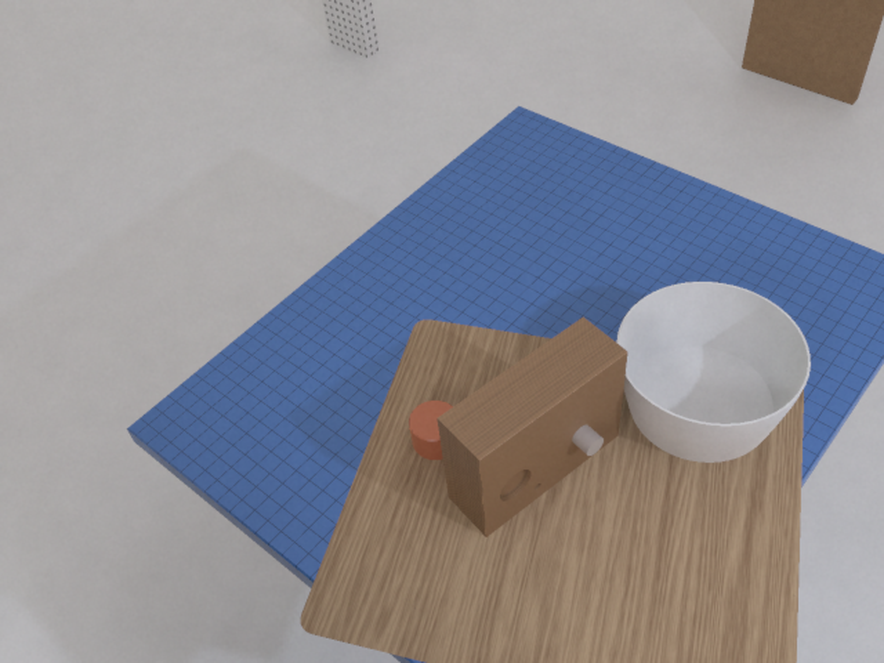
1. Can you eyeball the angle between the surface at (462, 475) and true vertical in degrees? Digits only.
0
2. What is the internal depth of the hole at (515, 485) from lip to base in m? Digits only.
0.008
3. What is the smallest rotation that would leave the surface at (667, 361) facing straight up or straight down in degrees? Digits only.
0
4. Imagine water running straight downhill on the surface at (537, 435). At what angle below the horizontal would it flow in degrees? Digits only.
90
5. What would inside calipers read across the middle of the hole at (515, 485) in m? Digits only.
0.039
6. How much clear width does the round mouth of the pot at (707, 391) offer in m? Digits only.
0.180
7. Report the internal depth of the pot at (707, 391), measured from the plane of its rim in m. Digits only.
0.082
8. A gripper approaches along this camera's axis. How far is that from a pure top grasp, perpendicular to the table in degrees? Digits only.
41
